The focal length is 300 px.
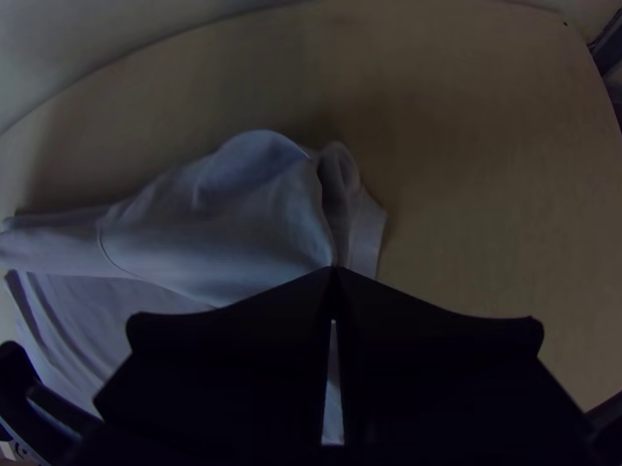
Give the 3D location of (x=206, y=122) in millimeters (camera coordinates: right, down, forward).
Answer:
(-101, -101, 255)

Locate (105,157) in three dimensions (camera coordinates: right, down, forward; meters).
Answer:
(-0.243, -0.079, 0.279)

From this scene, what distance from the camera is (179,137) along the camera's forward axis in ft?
0.852

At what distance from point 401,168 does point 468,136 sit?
0.219 ft

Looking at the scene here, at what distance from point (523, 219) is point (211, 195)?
0.242m

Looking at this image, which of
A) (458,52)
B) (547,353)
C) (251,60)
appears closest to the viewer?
(547,353)

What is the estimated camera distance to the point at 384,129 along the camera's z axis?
0.737 ft

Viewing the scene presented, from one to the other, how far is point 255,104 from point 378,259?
0.171 m

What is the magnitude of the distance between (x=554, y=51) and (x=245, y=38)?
343mm

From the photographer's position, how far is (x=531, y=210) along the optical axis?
0.197 meters

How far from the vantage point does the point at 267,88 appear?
0.246 m

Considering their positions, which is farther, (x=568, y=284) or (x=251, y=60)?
(x=251, y=60)

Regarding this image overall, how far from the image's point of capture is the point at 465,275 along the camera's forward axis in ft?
0.677

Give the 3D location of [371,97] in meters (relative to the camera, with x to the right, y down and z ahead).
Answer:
(0.051, -0.114, 0.228)

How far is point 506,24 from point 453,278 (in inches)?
10.80

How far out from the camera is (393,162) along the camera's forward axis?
222mm

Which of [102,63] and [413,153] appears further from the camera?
[102,63]

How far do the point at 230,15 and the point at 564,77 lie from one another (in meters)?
0.387

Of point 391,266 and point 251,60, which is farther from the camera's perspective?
point 251,60

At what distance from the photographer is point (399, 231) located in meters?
0.218

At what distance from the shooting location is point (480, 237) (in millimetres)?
206

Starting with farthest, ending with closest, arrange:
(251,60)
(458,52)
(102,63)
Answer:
(102,63) > (251,60) > (458,52)

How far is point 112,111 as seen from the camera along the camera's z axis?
0.935 feet
